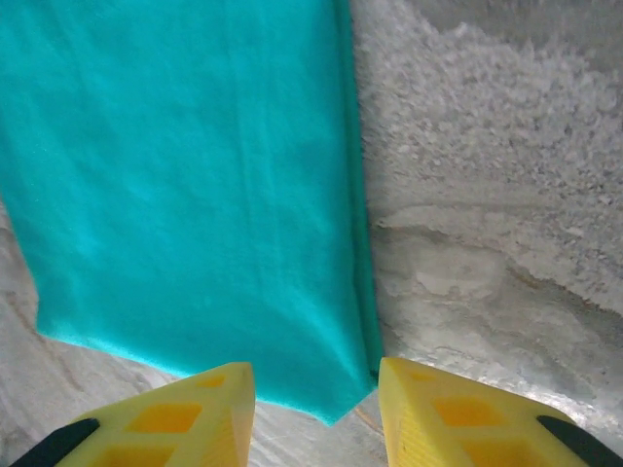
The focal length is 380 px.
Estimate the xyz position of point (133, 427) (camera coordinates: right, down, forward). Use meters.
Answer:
(-0.030, 0.033, 0.064)

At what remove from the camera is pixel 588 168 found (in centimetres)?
8.8

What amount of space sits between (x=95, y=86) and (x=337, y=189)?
0.131 m

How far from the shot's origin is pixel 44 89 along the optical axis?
0.635 feet

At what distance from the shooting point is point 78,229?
20.7cm

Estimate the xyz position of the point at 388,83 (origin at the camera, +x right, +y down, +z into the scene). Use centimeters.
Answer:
(2.2, -4.4, 11.0)

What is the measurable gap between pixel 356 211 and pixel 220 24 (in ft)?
0.260

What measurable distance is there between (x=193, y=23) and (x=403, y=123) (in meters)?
0.085

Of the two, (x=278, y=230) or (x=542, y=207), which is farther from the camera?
(x=278, y=230)

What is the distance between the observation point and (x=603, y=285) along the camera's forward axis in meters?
0.090

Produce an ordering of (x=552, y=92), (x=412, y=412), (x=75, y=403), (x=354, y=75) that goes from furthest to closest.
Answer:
(x=75, y=403), (x=354, y=75), (x=552, y=92), (x=412, y=412)

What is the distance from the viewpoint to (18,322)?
0.301 metres

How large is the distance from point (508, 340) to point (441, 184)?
1.84 inches

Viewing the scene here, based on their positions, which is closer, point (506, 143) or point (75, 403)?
point (506, 143)

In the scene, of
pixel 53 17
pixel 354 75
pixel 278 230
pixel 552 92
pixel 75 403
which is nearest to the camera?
pixel 552 92

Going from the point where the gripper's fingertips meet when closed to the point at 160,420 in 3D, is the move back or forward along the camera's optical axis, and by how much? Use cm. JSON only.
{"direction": "back", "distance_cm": 2.2}

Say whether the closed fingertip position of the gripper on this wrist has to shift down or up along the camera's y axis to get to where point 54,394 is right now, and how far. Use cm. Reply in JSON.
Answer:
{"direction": "down", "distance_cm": 8.7}

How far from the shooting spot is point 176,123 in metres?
0.151

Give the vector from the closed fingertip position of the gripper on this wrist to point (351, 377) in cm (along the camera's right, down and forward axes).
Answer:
(1.2, 1.3, 3.6)

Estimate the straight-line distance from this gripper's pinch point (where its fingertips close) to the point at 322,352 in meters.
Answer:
0.042

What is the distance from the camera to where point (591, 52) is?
84mm

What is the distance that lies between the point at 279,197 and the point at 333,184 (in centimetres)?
2.1

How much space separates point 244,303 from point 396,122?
0.089 m

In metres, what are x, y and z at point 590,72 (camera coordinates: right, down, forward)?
(0.062, -0.036, 0.085)

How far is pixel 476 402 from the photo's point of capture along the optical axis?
0.070m

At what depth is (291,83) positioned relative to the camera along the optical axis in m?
0.120

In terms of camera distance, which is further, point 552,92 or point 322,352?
point 322,352
